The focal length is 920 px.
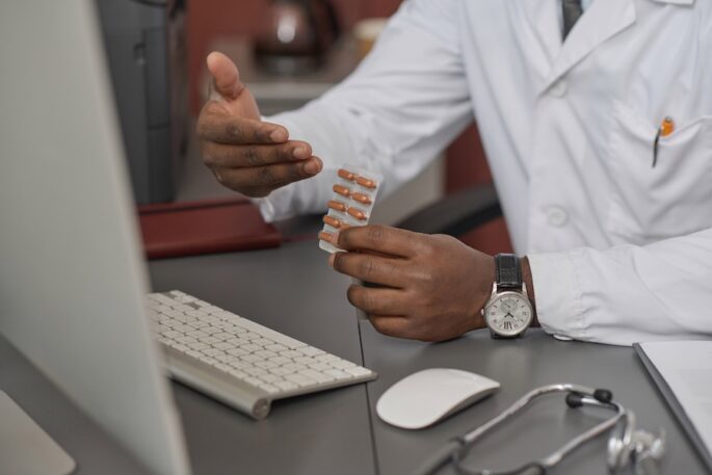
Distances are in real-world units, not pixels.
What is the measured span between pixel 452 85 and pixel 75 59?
1.23m

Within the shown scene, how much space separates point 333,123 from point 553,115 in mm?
342

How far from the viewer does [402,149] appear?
5.20ft

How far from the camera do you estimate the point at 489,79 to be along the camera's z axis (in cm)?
151

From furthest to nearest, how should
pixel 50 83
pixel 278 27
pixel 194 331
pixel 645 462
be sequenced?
pixel 278 27, pixel 194 331, pixel 645 462, pixel 50 83

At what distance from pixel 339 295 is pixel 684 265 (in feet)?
1.33

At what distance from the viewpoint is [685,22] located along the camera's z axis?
1.24 metres

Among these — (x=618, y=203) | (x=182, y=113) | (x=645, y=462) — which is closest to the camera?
(x=645, y=462)

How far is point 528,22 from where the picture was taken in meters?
1.40

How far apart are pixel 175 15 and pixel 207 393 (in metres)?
0.97

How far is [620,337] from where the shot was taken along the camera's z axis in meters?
1.00

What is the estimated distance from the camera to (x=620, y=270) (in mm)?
1037

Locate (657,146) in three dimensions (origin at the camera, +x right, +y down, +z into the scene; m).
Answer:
(0.41, -0.12, 1.25)

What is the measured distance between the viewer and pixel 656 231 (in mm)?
1317

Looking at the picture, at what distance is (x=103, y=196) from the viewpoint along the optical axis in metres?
0.47

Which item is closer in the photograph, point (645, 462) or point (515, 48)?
point (645, 462)

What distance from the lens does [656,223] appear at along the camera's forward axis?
1312mm

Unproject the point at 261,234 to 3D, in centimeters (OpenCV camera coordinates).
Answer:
(-13, 0, 129)

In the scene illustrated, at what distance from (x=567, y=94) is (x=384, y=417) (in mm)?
711

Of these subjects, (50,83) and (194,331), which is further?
(194,331)

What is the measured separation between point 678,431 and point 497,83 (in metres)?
0.80

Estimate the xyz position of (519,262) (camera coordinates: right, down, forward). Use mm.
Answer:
(183, 28, 1029)

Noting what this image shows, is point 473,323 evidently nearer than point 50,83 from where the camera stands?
No
